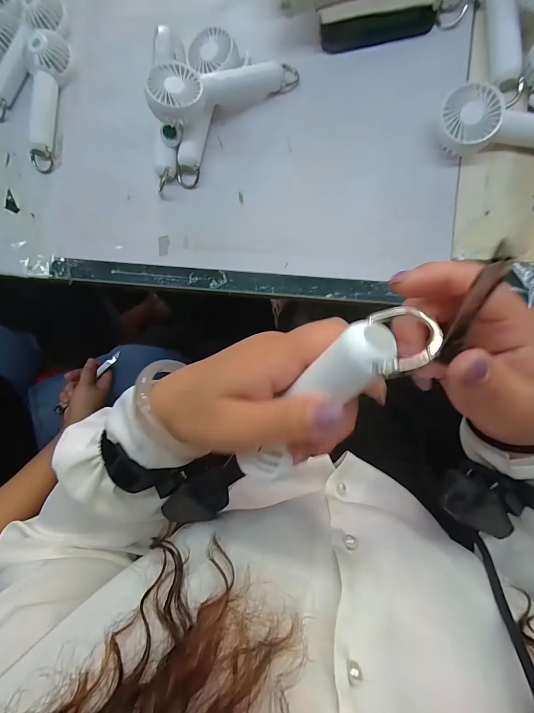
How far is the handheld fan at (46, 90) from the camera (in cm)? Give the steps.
Edges: (52, 30), (42, 173)
True span ≈ 17.3 cm
Apparent span = sqrt((52 - 42)^2 + (173 - 30)^2) = 143 px
Focal length ≈ 330 px
Distance from the camera = focal length * true span / apparent span = 330 * 17.3 / 143 = 39.9 cm
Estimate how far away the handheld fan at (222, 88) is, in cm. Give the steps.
Edges: (145, 84), (295, 84)
True span ≈ 16.1 cm
Apparent span = 295 - 145 = 150 px
Distance from the camera = focal length * true span / apparent span = 330 * 16.1 / 150 = 35.4 cm
